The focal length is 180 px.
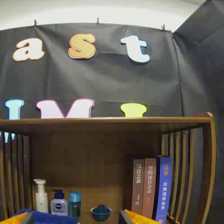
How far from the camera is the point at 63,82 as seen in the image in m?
1.172

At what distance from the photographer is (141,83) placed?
1273mm

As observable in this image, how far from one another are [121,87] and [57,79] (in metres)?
0.436

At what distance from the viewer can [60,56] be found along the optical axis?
1226mm

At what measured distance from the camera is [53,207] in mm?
517

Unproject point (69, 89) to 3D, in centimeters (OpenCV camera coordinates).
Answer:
(-27.4, -17.1, 116.4)

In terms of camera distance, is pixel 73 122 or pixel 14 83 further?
pixel 14 83

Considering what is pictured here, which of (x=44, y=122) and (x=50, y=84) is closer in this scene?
(x=44, y=122)

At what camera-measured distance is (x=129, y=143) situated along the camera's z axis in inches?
28.38

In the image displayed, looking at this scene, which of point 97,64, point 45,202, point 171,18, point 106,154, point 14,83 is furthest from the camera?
point 171,18

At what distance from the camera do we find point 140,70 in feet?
4.276

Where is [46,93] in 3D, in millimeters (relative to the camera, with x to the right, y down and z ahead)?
(-415, -146, 1127)

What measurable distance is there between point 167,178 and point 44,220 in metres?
0.402

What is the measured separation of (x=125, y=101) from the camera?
47.68 inches

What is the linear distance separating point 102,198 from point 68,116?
2.091 feet

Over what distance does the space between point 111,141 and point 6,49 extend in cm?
115.4

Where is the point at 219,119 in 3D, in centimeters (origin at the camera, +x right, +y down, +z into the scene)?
(69.2, 2.2, 102.0)

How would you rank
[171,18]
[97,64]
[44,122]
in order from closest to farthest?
1. [44,122]
2. [97,64]
3. [171,18]

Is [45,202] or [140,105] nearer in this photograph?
[45,202]

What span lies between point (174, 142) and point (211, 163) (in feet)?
0.768

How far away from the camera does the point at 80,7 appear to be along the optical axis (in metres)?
1.480

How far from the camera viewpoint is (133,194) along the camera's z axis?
20.25 inches

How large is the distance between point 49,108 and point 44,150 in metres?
0.488
